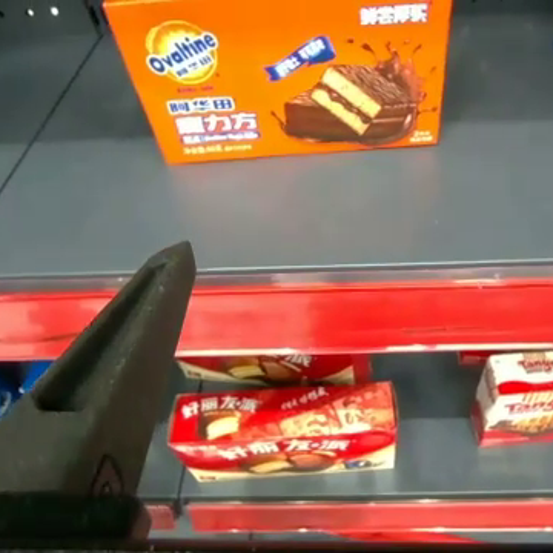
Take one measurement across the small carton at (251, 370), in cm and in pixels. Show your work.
Real size: about 24.8 cm
Edge pixels: (182, 370), (369, 370)
Apparent size = 369 - 182 = 187 px
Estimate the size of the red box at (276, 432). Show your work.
Real size: about 23.9 cm
Edge pixels: (169, 439), (396, 425)
Apparent size = sqrt((396 - 169)^2 + (439 - 425)^2) = 227 px
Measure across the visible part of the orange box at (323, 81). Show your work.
Real size: about 17.5 cm
Edge pixels: (132, 81), (443, 81)
Apparent size = 443 - 132 = 311 px
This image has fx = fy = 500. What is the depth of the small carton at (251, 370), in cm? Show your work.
Depth = focal length * real size / apparent size = 500 * 24.8 / 187 = 66.3 cm
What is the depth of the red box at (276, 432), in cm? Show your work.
Depth = focal length * real size / apparent size = 500 * 23.9 / 227 = 52.6 cm
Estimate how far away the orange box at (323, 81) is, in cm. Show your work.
Depth = focal length * real size / apparent size = 500 * 17.5 / 311 = 28.1 cm
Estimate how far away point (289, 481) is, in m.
0.606
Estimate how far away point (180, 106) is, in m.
0.292
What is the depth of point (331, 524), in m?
0.623
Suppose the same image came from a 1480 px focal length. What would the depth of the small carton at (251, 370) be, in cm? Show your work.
Depth = focal length * real size / apparent size = 1480 * 24.8 / 187 = 196.3 cm
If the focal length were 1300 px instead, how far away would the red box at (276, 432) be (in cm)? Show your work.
Depth = focal length * real size / apparent size = 1300 * 23.9 / 227 = 136.9 cm
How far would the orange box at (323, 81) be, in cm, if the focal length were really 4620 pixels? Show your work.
Depth = focal length * real size / apparent size = 4620 * 17.5 / 311 = 260.0 cm
